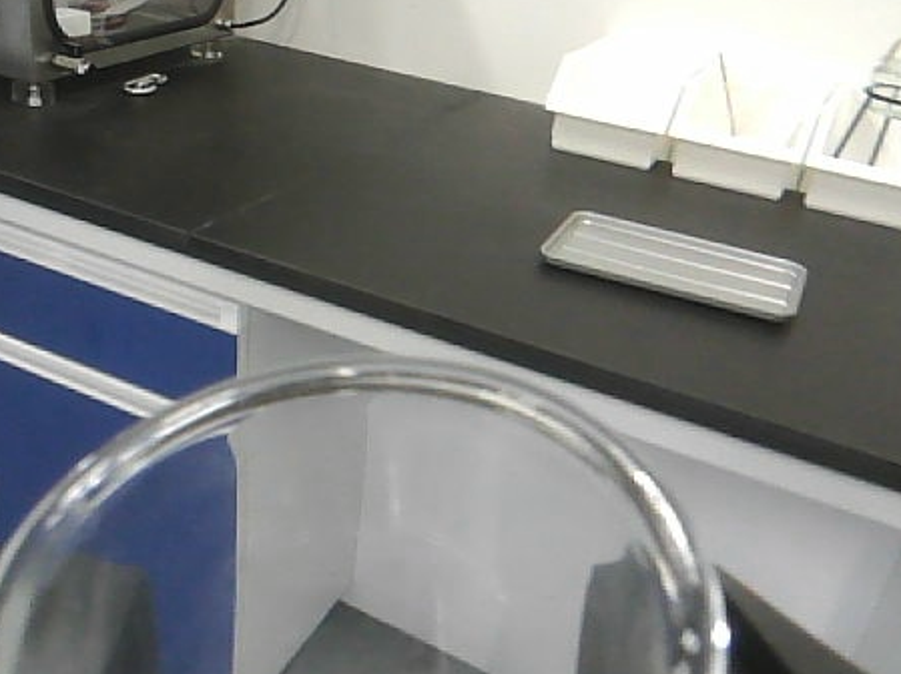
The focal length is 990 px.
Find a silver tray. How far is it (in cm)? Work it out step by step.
Pixel: (651, 257)
Endpoints: (552, 232), (801, 296)
Size in the image = √((801 − 552)² + (296 − 232)²) = 257 px
Actual size ≈ 24.0 cm
Depth = focal length × actual size / size in the image = 990 × 24.0 / 257 = 92.5 cm
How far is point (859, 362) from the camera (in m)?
0.842
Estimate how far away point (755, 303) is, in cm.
90.2
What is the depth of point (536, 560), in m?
0.119
